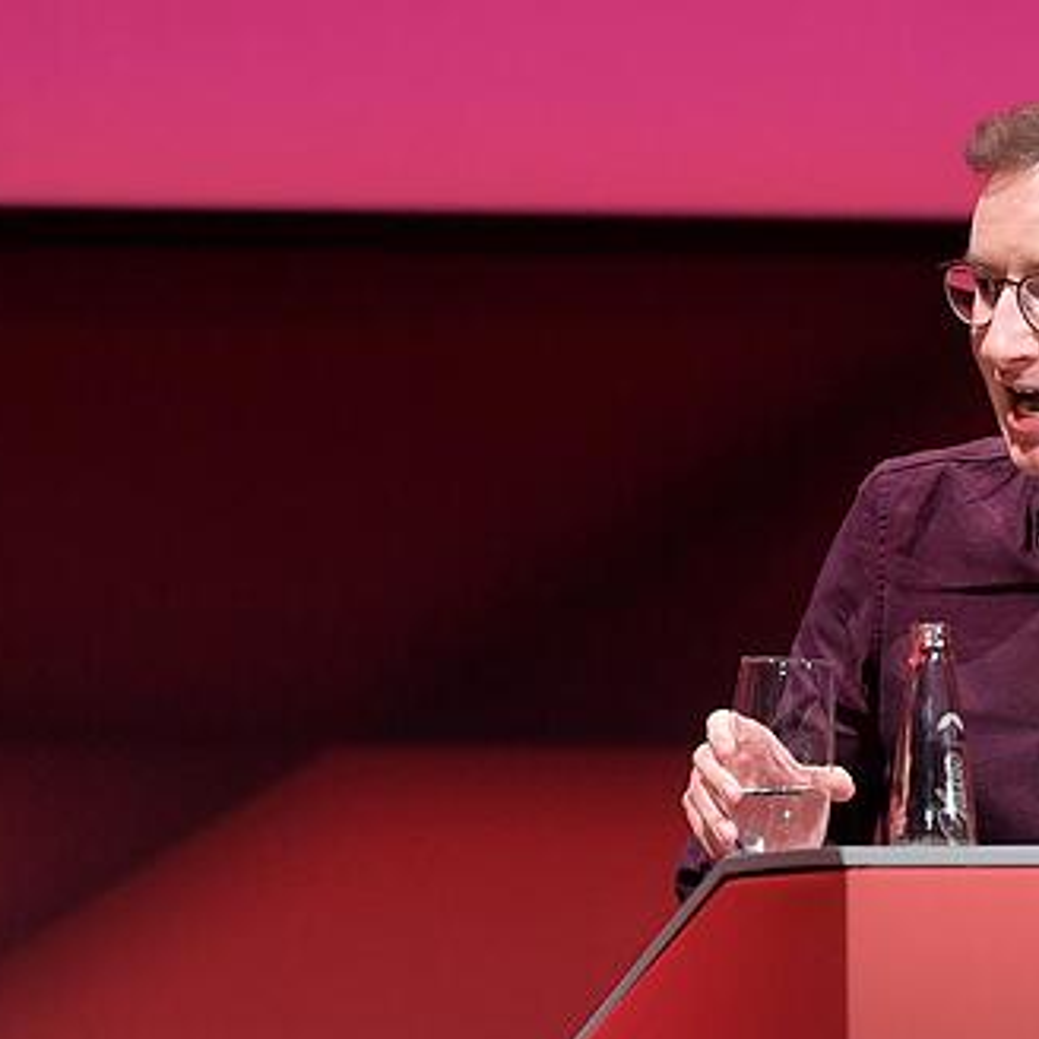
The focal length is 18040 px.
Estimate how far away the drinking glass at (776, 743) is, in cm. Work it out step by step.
Edge pixels: (781, 655), (787, 851)
Physical size ≈ 12.8 cm
Apparent size = √((787 - 781)² + (851 - 655)²) = 196 px
Distance = focal length · physical size / apparent size = 18040 · 12.8 / 196 = 1178.1 cm
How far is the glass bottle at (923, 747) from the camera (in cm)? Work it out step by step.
Edge pixels: (929, 622), (929, 845)
Physical size ≈ 14.6 cm
Apparent size = 845 - 622 = 223 px
Distance = focal length · physical size / apparent size = 18040 · 14.6 / 223 = 1181.1 cm
